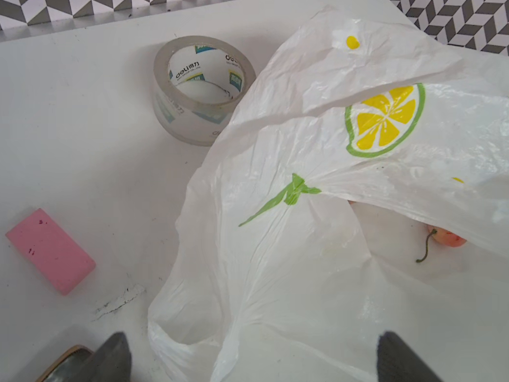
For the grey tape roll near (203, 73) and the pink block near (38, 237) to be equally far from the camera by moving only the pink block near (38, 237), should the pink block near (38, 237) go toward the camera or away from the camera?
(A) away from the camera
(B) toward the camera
A
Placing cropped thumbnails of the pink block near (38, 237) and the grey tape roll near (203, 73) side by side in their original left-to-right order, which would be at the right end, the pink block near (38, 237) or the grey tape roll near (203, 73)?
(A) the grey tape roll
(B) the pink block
A
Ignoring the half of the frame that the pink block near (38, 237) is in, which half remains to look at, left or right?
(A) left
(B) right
B
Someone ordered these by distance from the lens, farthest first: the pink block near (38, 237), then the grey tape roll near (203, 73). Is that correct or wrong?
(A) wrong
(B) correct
A
